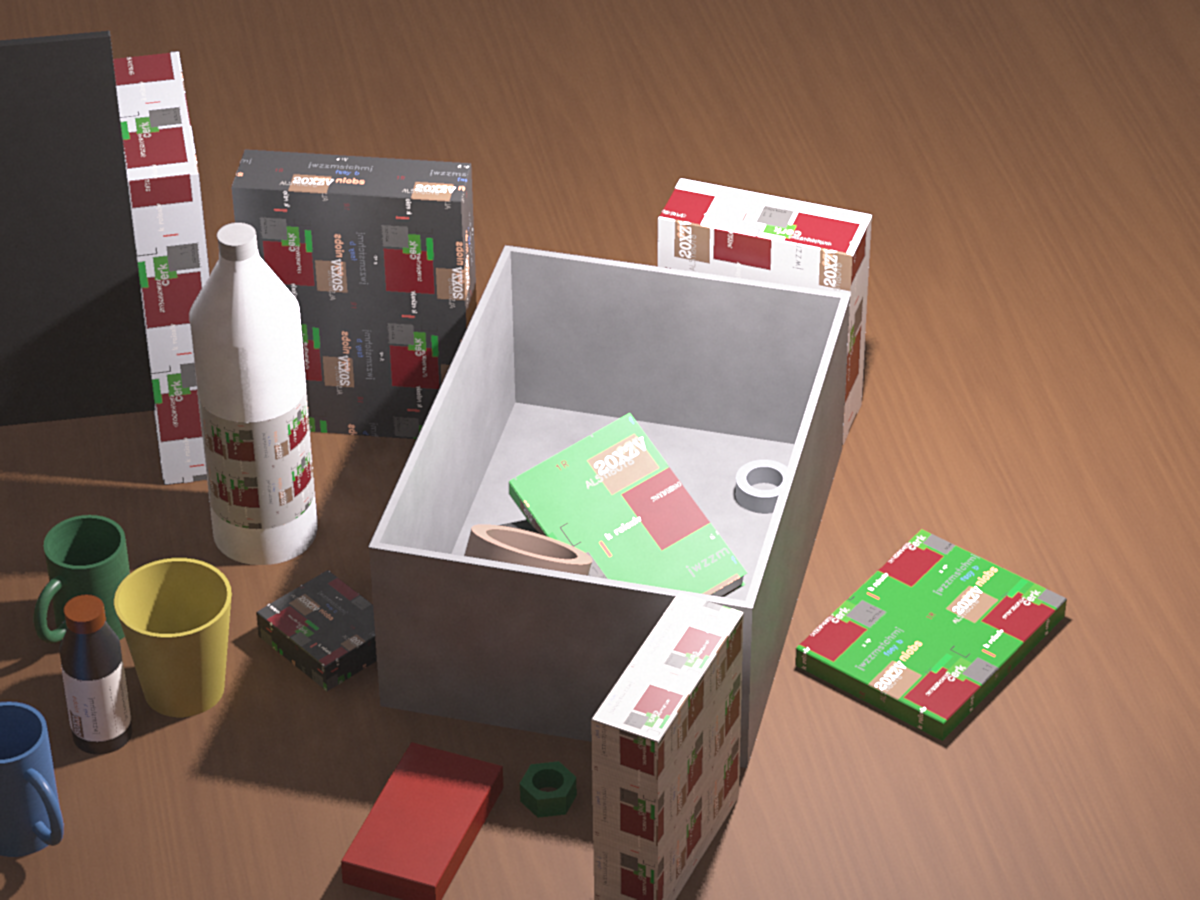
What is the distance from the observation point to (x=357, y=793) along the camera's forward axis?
101.21 inches

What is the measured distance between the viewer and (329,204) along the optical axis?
2.747 meters

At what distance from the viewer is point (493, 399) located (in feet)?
9.346

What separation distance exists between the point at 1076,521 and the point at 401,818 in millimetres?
667

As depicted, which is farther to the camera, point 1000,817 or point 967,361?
point 967,361

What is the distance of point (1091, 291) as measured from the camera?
3.058 meters

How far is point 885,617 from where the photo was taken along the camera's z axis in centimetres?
268.9

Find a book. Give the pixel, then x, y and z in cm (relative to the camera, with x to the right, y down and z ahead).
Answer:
(627, 514), at (2.3, 5.3, 271.0)

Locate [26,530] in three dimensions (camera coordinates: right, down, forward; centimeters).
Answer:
(-48.8, 6.8, 281.3)

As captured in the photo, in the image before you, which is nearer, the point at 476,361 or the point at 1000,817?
the point at 1000,817

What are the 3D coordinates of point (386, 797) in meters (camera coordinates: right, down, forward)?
(-0.163, 0.266, 2.532)

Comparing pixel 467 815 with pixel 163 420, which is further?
pixel 163 420

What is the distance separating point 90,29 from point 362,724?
42.38 inches

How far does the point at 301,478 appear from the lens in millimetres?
2742

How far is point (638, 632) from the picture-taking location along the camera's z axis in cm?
252.4

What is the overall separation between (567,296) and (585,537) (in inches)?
9.87

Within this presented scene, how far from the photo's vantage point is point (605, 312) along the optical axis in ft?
9.335

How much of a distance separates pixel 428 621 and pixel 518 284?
0.396m
